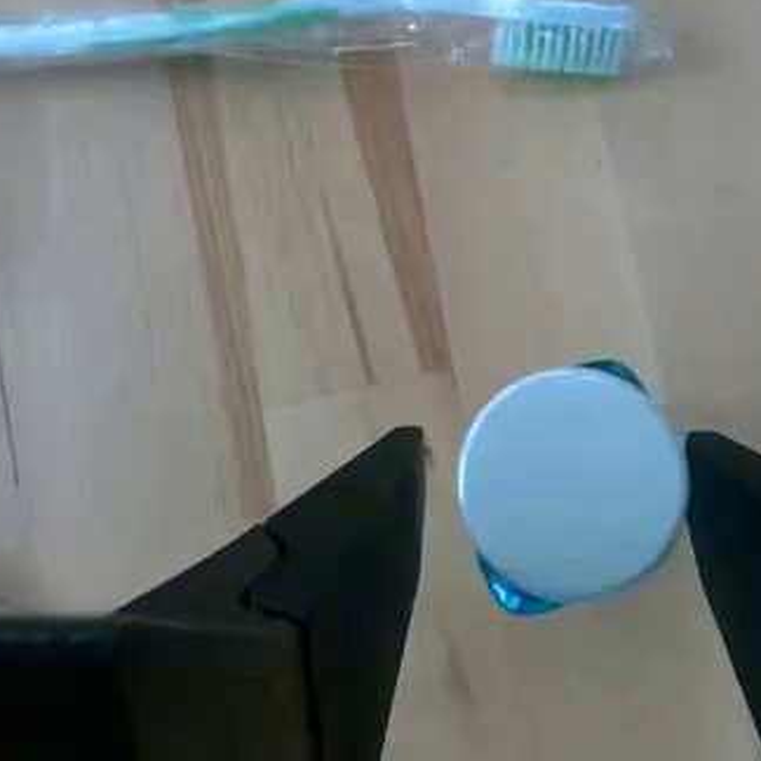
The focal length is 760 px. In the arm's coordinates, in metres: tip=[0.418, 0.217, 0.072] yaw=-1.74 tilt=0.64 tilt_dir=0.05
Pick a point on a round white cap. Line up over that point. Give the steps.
Round white cap: at (574, 487)
Spot straight below the gripper: (563, 476)
Error right in the picture ~ 0.004 m
Error up in the picture ~ -0.004 m
Picture right, in the arm's axes = (cos(yaw), sin(yaw)) = (cos(-1.74), sin(-1.74)) = (-0.168, -0.986)
Picture up, in the arm's axes = (-sin(yaw), cos(yaw)) = (0.986, -0.168)
Move = error right * picture right + error up * picture up = 0.004 * (-0.168, -0.986) + (-0.004) * (0.986, -0.168) = (-0.005, -0.003) m
New position = tip + move = (0.418, 0.217) + (-0.005, -0.003) = (0.413, 0.214) m
Distance to move = sqrt((-0.005)**2 + (-0.003)**2) = 0.006 m
Lined up already (within 0.02 m)? 0.006 < 0.02, so yes
